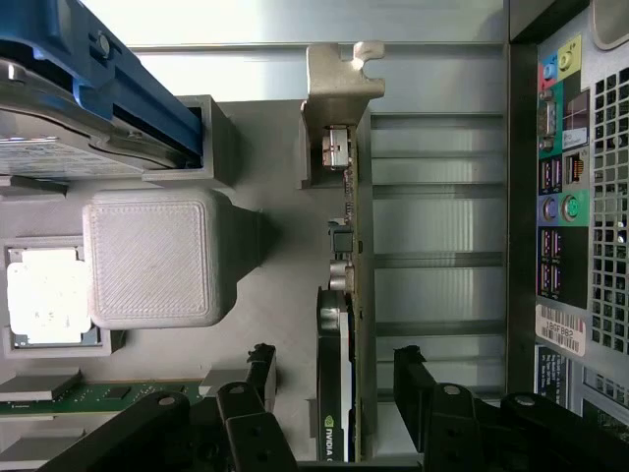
Taking depth into account, the spot at pixel (39, 322) and the spot at pixel (538, 240) are 27 centimeters apart.
Of the spot at pixel (379, 404) and the spot at pixel (549, 148), the one in front from the camera's view is the spot at pixel (549, 148).
Relative to the camera, the spot at pixel (474, 25) sits at a depth of 22 centimeters.
In camera coordinates, the spot at pixel (84, 222) has a depth of 8 centimeters.
The spot at pixel (25, 370) appears at a camera distance of 22 centimeters.
Measured in 3D, the distance from the spot at pixel (549, 148) to the spot at pixel (25, 370) is 31 centimeters.
The range from the camera to the spot at pixel (39, 322) is 20 centimeters.
The spot at pixel (538, 240) is at a depth of 21 centimeters.
